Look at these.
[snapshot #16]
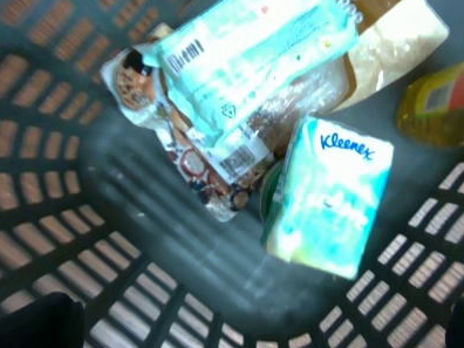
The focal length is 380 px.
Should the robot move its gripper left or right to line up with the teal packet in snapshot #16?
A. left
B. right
B.
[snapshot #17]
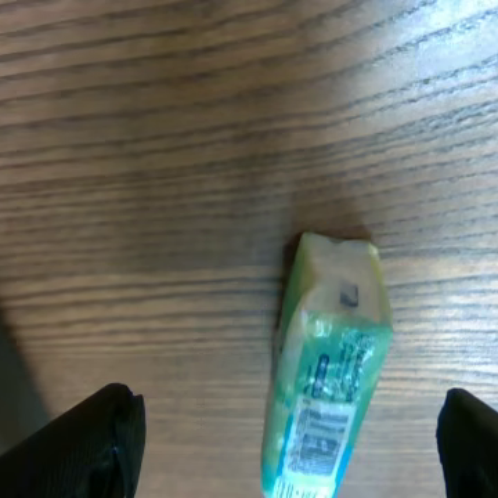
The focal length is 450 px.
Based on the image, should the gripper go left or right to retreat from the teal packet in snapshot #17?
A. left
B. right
A.
